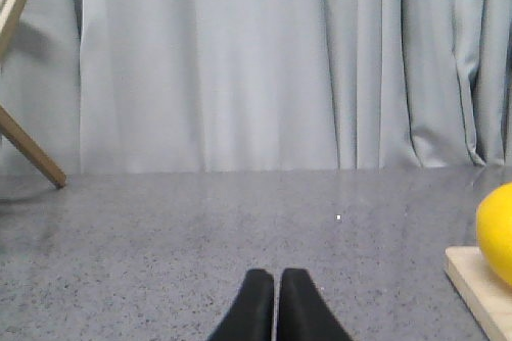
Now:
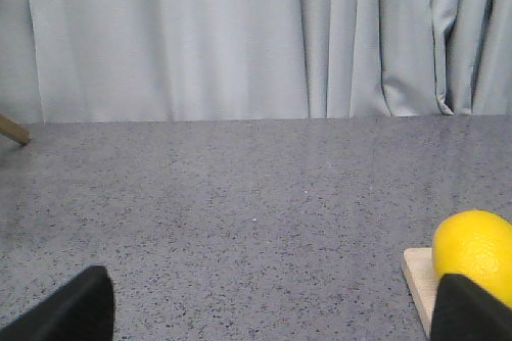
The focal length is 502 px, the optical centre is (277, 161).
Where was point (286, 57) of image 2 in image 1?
[316, 107]
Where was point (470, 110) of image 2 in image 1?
[503, 161]
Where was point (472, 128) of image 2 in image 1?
[507, 177]
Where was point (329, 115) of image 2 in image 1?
[359, 166]
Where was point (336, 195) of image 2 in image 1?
[370, 219]
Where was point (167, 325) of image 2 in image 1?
[193, 311]
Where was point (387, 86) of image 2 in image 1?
[416, 137]
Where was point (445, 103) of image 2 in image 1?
[476, 152]
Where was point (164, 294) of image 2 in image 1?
[190, 289]
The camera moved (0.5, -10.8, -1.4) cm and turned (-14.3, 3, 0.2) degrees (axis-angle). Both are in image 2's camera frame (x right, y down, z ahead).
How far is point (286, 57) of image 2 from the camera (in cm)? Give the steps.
In image 1: (316, 107)
Lens distortion: small
With the camera's turn undone = (316, 107) rotated by (14.3, -3, -0.2) degrees = (291, -26)
Parallax in y = -26 − 57 = -83 px
Pixels from centre = -26 − 161 = -187 px
Depth = (focal length × move down − pixels from centre × move ahead) ÷ parallax = (502 × (-10.8) − (-187) × (-1.4)) ÷ (-83) = (-5421.6 − 261.8) ÷ (-83) = -5683.4 ÷ (-83) = 68.5 cm
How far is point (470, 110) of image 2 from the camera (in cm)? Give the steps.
In image 1: (503, 161)
Lens distortion: small
With the camera's turn undone = (503, 161) rotated by (14.3, -3, -0.2) degrees = (478, 34)
Parallax in y = 34 − 110 = -76 px
Pixels from centre = 34 − 161 = -127 px
Depth = (focal length × move down − pixels from centre × move ahead) ÷ parallax = (502 × (-10.8) − (-127) × (-1.4)) ÷ (-76) = (-5421.6 − 177.8) ÷ (-76) = -5599.4 ÷ (-76) = 73.7 cm
